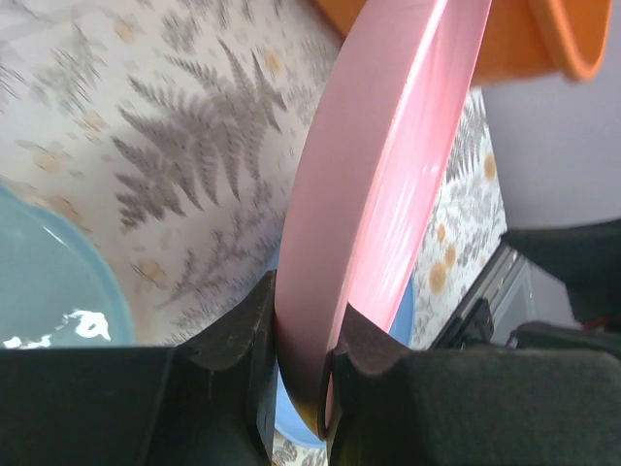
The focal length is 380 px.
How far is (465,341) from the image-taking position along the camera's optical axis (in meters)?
0.509

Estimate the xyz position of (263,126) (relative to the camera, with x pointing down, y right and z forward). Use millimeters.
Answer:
(-83, -30, 286)

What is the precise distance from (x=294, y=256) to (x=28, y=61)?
0.190 metres

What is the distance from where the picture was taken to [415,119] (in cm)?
20.9

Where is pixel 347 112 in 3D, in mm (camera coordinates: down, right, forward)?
(-27, 10, 83)

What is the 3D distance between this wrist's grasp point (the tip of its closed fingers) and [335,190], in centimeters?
7.2

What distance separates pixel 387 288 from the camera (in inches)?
8.97

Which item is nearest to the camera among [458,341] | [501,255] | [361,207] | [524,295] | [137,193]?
[361,207]

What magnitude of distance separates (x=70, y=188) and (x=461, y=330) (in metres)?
0.483

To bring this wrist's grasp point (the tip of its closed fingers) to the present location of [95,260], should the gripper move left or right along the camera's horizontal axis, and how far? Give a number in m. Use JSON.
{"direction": "left", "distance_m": 0.103}

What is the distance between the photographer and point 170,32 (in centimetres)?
23.6

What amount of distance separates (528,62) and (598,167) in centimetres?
37.9

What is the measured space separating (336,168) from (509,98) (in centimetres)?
59.5

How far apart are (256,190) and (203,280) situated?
0.076 metres

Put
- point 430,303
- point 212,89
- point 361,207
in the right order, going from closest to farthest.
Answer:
point 361,207
point 212,89
point 430,303

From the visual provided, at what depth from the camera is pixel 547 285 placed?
2.278ft

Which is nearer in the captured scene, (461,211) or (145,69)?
(145,69)

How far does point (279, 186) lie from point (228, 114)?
67 mm

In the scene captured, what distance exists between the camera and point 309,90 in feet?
1.038

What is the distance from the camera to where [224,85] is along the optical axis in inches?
10.35

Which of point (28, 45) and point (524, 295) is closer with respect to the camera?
point (28, 45)

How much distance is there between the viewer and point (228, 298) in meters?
0.270

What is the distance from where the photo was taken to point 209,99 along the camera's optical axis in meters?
0.256

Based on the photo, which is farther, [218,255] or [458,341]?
[458,341]

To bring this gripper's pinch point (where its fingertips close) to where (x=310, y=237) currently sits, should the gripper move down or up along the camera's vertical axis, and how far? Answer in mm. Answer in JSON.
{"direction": "up", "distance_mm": 18}

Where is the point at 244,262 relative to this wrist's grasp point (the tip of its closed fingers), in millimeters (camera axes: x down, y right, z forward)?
(1, -42, 129)

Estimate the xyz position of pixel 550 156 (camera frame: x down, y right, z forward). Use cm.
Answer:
(-12.0, 37.3, 56.7)
